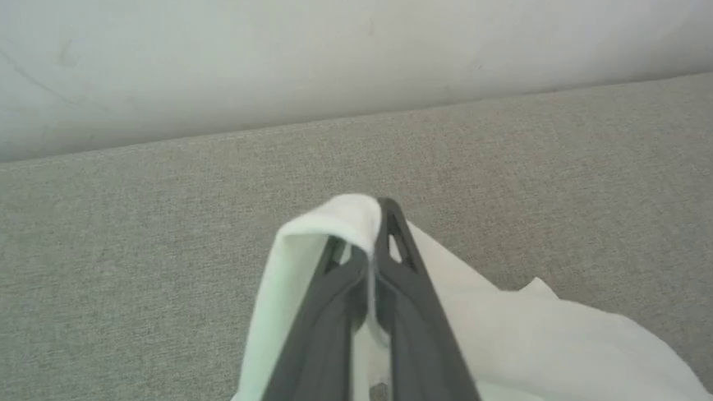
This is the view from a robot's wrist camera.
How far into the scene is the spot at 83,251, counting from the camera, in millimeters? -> 241
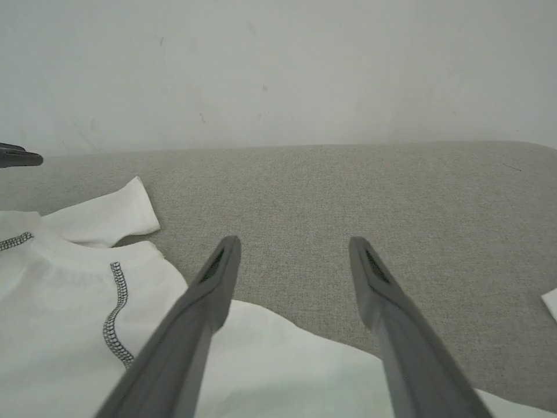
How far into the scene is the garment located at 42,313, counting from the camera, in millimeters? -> 220
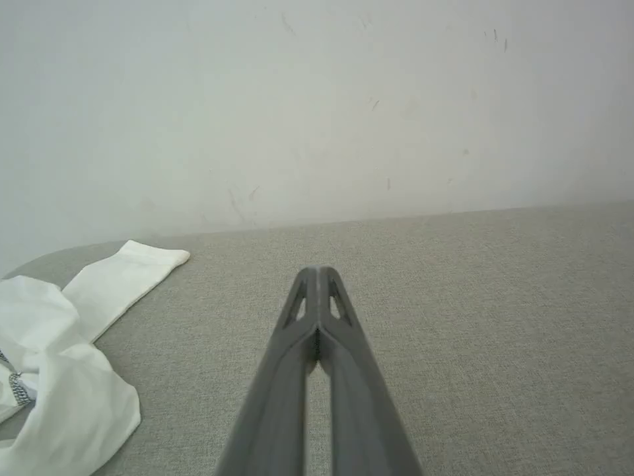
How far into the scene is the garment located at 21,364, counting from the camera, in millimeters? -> 244
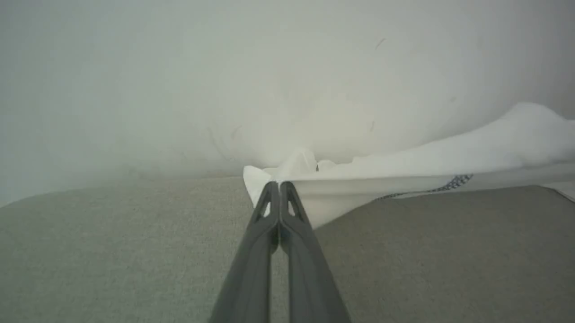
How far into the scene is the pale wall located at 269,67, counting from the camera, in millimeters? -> 301
